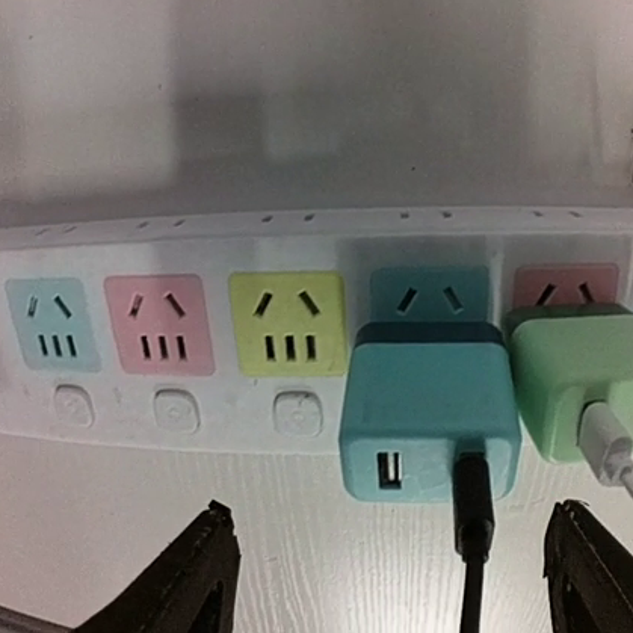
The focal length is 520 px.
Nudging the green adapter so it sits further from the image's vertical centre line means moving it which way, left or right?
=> Right
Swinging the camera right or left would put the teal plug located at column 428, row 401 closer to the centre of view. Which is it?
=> Right
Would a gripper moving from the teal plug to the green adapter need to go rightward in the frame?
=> Yes
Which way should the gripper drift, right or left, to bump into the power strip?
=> Left
